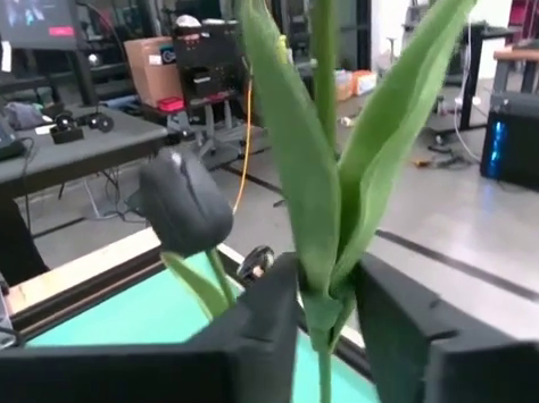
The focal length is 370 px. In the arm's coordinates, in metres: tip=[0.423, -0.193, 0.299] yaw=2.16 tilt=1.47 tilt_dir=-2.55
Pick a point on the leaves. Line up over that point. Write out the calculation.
Leaves: at (318, 288)
Spot straight below the gripper: (333, 267)
Error right in the image ≈ -0.005 m
Error up in the image ≈ -0.009 m
Image right, in the arm's axes = (cos(yaw), sin(yaw)) = (cos(2.16), sin(2.16)) = (-0.556, 0.831)
Image up, in the arm's axes = (-sin(yaw), cos(yaw)) = (-0.831, -0.556)
Move = error right × image right + error up × image up = -0.005 × (-0.556, 0.831) + (-0.009) × (-0.831, -0.556) = (0.010, 0.001) m
Target = tip + move = (0.423, -0.193) + (0.010, 0.001) = (0.433, -0.192) m
Distance to move = √(0.010² + 0.001²) = 0.010 m
Already lined up (within 0.02 m)? 0.010 < 0.02, so yes
